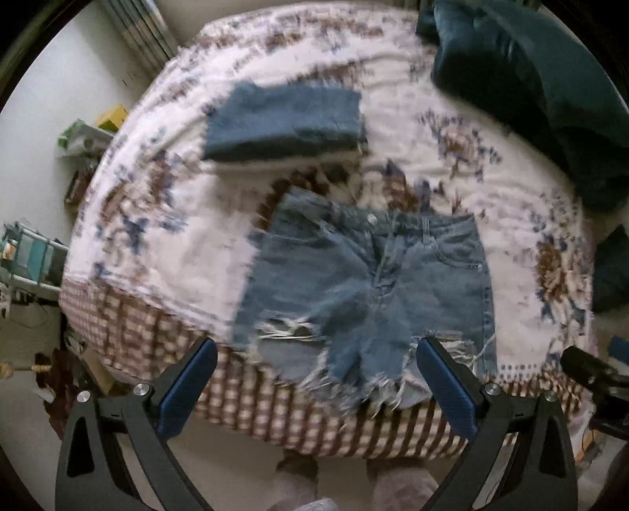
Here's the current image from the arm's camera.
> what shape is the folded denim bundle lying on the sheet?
roughly rectangular
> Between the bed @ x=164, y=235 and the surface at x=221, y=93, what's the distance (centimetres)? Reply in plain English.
As the crow flies, the bed @ x=164, y=235 to the surface at x=221, y=93 is 55.9 centimetres.
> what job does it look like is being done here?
it looks like denim clothes are being folded on a bed.
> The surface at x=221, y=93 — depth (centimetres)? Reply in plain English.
The camera sees the surface at x=221, y=93 at a depth of 65.4 centimetres.
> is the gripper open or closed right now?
the gripper is open, with its jaws spread wide apart.
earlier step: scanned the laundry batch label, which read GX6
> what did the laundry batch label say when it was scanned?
GX6
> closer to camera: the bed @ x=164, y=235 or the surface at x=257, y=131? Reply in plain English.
For the bed @ x=164, y=235 versus the surface at x=257, y=131, closer to the camera is the surface at x=257, y=131.
